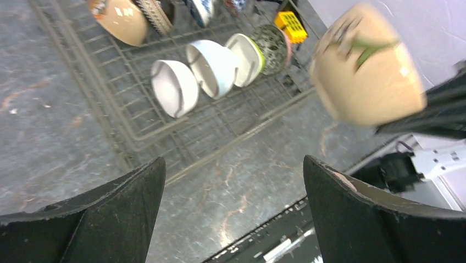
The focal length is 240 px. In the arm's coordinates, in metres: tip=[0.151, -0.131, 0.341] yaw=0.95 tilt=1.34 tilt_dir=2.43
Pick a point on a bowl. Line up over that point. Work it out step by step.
Bowl: pixel (173, 102)
Going straight down, the gripper lands at: (174, 217)
Gap right in the image: about -0.028 m
Gap up in the image: about 0.210 m
Image right, in the arm's axes = (cos(yaw), sin(yaw)) = (cos(0.95), sin(0.95)) = (0.582, 0.813)
Image up, in the arm's axes = (-sin(yaw), cos(yaw)) = (-0.813, 0.582)
Move = gap right * image right + gap up * image up = -0.028 * (0.582, 0.813) + 0.210 * (-0.813, 0.582) = (-0.187, 0.099) m
Target = tip + move = (0.151, -0.131) + (-0.187, 0.099) = (-0.036, -0.032) m
Length of the move = sqrt((-0.187)^2 + 0.099^2) = 0.212 m
Lined up already (within 0.02 m)? 0.212 >= 0.02, so no
